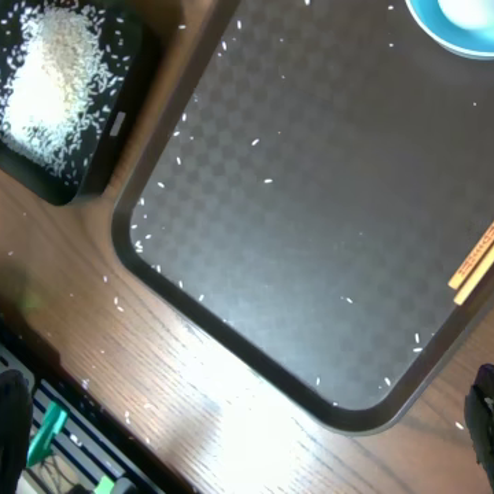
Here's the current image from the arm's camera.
[request] distance from fingertips to the black tray seen at x=308, y=260?
[reply] approx 10.7 in
